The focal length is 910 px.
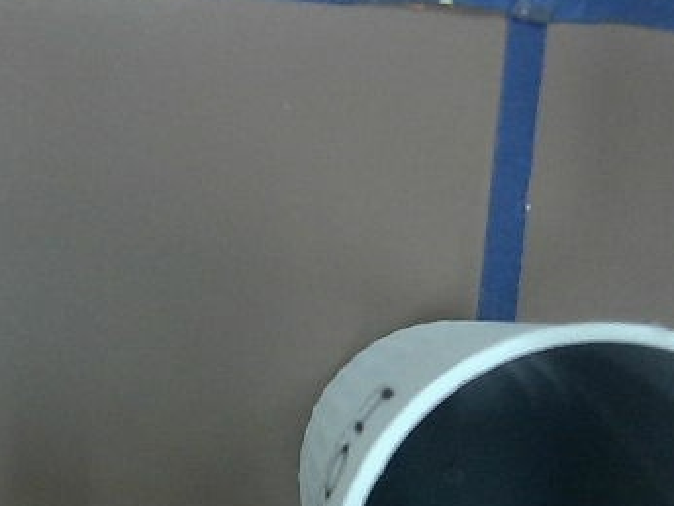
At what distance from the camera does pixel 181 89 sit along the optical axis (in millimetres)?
226

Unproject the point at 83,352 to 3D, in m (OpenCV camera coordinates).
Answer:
(-0.063, 0.025, 0.222)

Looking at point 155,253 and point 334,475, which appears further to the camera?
point 155,253

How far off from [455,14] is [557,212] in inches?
2.18

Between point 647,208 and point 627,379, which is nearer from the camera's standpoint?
point 627,379

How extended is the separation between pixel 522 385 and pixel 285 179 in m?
0.08

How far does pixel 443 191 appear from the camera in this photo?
0.764 feet

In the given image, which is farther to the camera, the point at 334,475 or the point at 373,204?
the point at 373,204

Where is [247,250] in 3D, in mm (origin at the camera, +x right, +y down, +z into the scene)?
(-22, -1, 227)

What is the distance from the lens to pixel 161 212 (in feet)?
0.74

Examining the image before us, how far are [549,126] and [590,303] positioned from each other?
0.150 feet

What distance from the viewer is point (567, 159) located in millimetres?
237

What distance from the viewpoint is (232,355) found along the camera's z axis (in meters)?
0.23

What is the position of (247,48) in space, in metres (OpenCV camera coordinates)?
(-0.022, -0.050, 0.228)

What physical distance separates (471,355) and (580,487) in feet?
0.34

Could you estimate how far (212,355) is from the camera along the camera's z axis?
0.23m

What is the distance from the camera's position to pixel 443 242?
233 millimetres

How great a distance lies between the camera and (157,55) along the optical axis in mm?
226

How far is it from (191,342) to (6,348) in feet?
0.15

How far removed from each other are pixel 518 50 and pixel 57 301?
131 mm

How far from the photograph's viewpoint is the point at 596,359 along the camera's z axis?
7.76 inches

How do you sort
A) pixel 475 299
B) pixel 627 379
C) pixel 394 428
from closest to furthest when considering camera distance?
1. pixel 394 428
2. pixel 627 379
3. pixel 475 299

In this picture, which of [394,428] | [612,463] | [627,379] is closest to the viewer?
[394,428]
